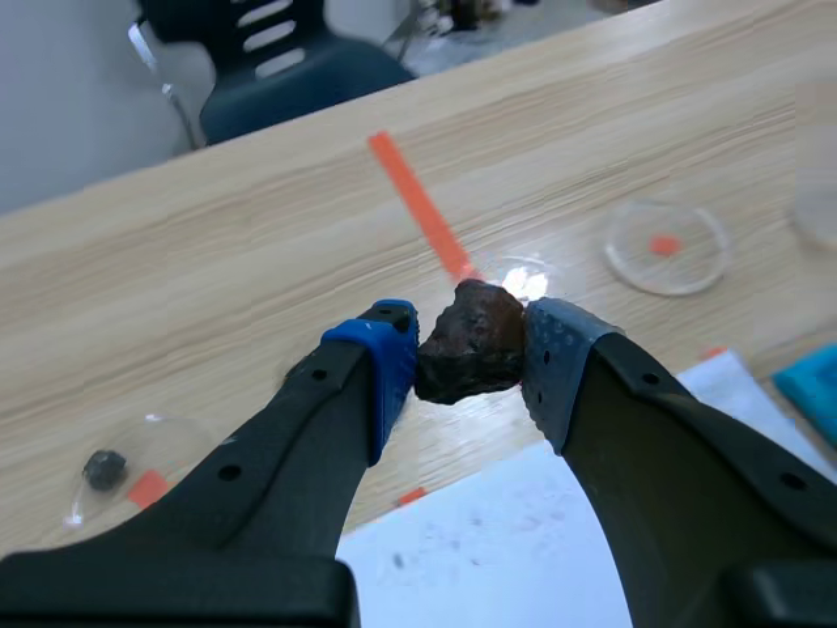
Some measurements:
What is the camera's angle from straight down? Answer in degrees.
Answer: around 34°
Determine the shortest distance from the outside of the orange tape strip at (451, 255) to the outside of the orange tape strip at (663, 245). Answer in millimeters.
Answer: around 133 mm
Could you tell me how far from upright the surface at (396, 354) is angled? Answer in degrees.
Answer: around 6°
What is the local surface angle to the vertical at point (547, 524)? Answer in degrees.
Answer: around 90°
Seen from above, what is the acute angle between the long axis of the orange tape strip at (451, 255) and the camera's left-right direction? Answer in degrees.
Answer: around 66°
